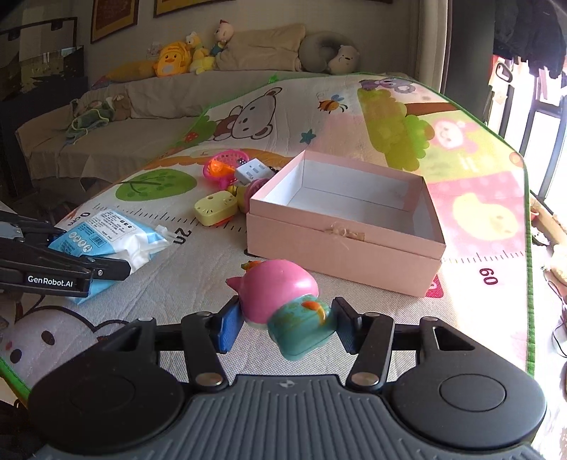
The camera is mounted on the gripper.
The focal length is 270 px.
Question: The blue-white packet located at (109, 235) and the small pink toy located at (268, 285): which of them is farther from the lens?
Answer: That's the blue-white packet.

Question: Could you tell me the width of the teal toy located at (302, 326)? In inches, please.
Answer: Best guess: 1.2 inches.

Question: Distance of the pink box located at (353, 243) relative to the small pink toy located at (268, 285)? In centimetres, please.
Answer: About 13.3 centimetres.

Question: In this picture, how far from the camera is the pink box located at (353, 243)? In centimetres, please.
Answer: Close to 24.1 centimetres.

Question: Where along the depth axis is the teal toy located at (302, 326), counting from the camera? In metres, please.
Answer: Roughly 0.114 metres.

